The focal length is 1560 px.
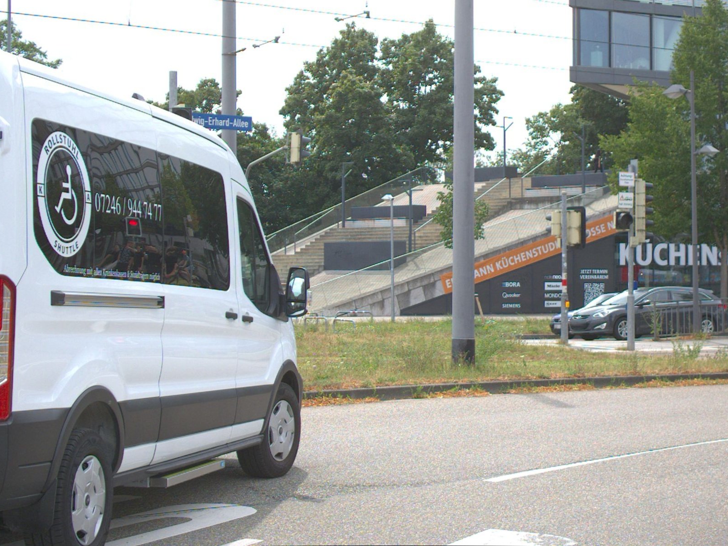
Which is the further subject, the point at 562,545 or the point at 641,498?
the point at 641,498

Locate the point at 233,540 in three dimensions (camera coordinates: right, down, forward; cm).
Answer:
(-76, 154, 906)

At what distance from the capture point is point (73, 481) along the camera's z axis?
7358 mm

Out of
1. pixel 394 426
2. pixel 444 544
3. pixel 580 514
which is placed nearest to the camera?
pixel 444 544

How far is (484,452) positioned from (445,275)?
5027cm

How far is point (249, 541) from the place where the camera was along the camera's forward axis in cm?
905

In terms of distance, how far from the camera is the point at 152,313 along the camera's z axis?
27.5 feet

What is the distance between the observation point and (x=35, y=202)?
6.98 m

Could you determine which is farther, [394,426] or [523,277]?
[523,277]

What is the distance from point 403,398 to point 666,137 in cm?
3488

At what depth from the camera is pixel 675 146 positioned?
5082cm

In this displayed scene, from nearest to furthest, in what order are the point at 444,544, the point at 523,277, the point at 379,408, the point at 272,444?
the point at 444,544 → the point at 272,444 → the point at 379,408 → the point at 523,277

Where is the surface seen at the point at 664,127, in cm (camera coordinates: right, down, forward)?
(977, -469, 5054)

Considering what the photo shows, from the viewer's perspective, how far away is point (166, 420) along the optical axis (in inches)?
340

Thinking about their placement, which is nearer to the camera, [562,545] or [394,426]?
[562,545]

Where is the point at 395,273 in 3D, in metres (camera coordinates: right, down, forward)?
(1.31, 0.00, 65.11)

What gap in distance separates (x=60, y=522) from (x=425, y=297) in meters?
56.1

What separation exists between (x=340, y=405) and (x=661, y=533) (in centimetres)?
747

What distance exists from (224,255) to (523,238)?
56428 mm

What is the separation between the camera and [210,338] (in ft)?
30.6

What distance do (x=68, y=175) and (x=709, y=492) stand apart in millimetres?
6052

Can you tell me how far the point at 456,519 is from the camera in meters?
9.96

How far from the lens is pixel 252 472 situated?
35.7 ft
